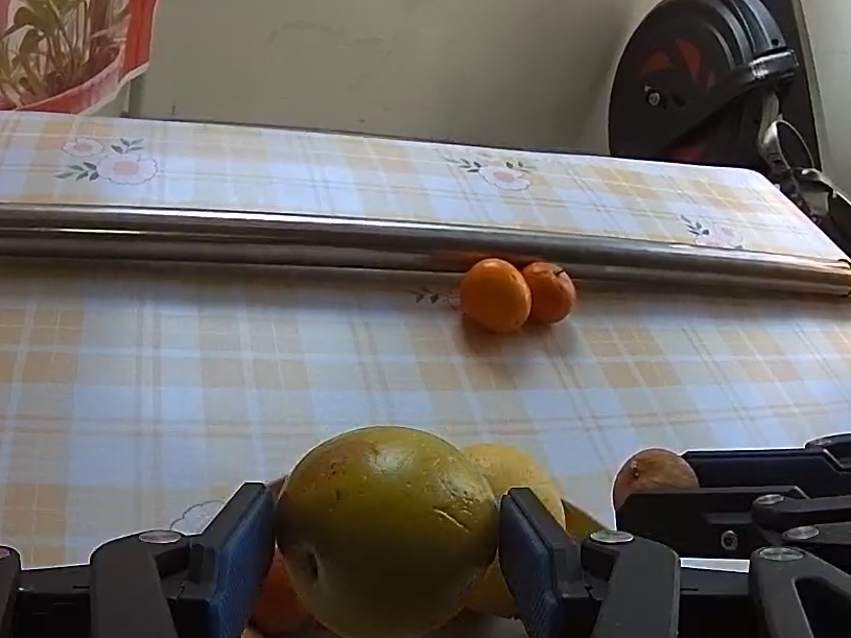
Operator: Does a 7.9 cm opening suffice to grasp the citrus across its width? Reply YES or NO.
Robot: YES
